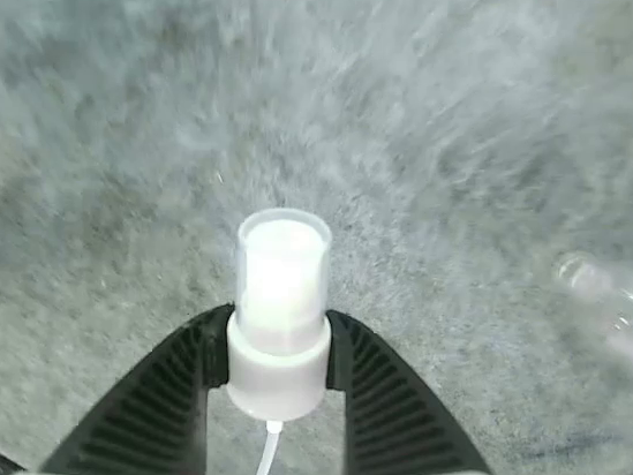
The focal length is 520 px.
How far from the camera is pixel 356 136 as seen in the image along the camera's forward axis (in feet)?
0.706

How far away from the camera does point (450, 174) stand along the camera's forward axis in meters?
0.222

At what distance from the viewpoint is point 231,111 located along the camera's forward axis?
0.210 meters

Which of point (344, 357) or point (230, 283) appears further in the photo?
point (230, 283)

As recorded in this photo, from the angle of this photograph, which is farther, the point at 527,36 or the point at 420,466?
the point at 527,36

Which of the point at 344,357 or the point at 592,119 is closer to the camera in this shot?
the point at 344,357

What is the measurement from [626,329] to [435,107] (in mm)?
142

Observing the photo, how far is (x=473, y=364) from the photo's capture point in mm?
255

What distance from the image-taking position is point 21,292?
0.236m

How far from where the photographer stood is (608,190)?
0.227 meters

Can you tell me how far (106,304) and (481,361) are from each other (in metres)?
0.179

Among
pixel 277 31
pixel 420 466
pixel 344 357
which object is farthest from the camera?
pixel 277 31

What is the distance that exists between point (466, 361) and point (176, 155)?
165 mm

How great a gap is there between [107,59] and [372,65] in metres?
0.104

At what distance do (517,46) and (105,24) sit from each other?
159 millimetres

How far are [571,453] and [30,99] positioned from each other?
12.00 inches

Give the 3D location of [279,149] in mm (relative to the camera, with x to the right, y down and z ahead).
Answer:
(-15, -37, 216)

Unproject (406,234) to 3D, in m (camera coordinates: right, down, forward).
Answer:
(0.039, -0.001, 0.231)

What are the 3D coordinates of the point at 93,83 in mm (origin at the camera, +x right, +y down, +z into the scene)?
(-89, -62, 206)

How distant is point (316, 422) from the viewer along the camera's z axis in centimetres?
26.7

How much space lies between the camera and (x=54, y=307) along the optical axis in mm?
239

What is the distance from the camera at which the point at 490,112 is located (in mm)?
213

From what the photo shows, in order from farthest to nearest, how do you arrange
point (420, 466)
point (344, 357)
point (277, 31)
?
point (277, 31)
point (344, 357)
point (420, 466)
